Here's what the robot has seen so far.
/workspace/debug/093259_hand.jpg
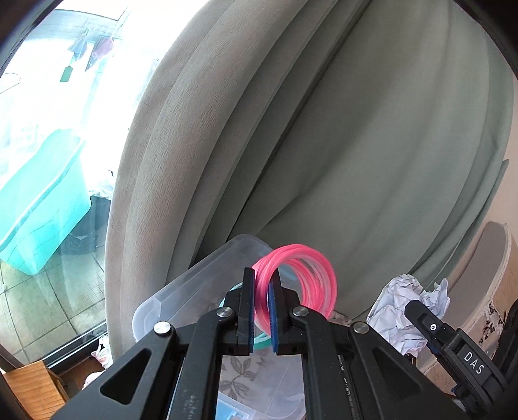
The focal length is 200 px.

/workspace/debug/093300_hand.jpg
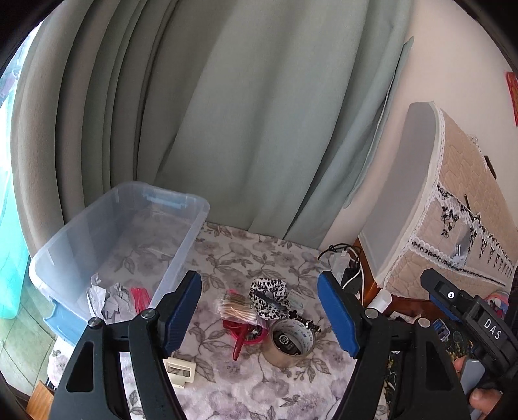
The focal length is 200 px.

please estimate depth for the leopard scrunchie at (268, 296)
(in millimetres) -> 337 millimetres
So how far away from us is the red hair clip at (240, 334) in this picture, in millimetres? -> 305 millimetres
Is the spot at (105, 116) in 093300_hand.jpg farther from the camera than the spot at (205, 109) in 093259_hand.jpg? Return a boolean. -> true
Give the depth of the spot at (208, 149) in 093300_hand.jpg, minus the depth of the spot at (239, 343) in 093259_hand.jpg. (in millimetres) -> 462 millimetres
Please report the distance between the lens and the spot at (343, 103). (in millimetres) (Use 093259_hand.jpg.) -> 377 millimetres
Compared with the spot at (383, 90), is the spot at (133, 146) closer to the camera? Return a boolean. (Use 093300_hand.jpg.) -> false
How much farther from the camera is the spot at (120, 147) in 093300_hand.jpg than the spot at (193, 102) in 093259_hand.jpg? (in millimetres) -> 270 millimetres
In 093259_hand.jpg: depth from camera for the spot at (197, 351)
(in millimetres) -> 51 millimetres
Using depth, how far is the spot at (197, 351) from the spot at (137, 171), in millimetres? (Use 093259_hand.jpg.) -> 189 millimetres
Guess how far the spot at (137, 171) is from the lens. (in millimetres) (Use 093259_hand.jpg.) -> 178 millimetres
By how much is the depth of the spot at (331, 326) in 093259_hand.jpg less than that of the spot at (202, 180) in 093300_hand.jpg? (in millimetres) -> 514 millimetres
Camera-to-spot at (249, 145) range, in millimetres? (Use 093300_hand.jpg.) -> 529 millimetres
